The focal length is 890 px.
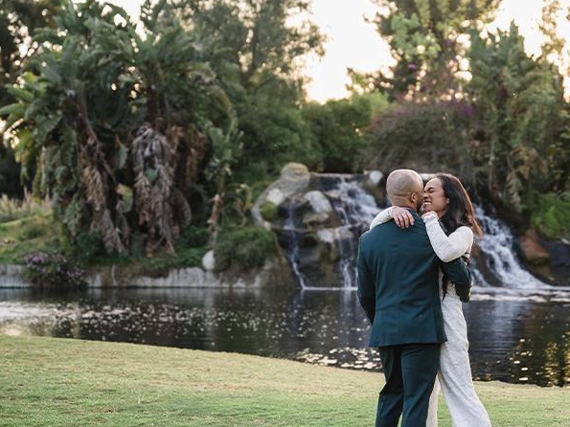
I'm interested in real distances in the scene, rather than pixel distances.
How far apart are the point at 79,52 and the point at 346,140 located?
14.6m

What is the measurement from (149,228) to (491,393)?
20594 mm

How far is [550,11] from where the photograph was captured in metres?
37.5

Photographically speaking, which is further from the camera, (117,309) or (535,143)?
(535,143)

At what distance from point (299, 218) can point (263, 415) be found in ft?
74.0

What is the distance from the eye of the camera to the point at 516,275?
27753 millimetres

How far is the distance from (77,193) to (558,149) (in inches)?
684

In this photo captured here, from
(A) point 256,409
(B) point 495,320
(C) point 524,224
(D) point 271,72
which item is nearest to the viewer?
(A) point 256,409

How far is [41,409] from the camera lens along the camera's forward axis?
7.14 meters

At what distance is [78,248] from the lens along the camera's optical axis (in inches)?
1116

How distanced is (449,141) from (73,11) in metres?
14.1

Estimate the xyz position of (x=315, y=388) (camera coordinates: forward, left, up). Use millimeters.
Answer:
(9210, -319, -1812)

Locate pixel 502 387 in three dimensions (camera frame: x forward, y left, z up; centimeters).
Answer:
(1002, -249, -200)

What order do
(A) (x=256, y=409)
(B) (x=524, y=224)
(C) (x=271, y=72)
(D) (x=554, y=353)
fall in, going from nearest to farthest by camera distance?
(A) (x=256, y=409), (D) (x=554, y=353), (B) (x=524, y=224), (C) (x=271, y=72)

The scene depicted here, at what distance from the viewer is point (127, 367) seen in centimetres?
1023

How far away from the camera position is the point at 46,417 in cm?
680

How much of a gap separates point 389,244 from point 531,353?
31.1 ft

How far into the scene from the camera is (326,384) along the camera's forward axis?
31.8ft

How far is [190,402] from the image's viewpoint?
7567 mm

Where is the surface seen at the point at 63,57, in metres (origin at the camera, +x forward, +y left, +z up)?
(28.04, 6.81, 4.81)

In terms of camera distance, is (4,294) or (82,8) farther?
(82,8)

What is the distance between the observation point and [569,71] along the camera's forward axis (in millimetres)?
36951

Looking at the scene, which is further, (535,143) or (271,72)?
(271,72)
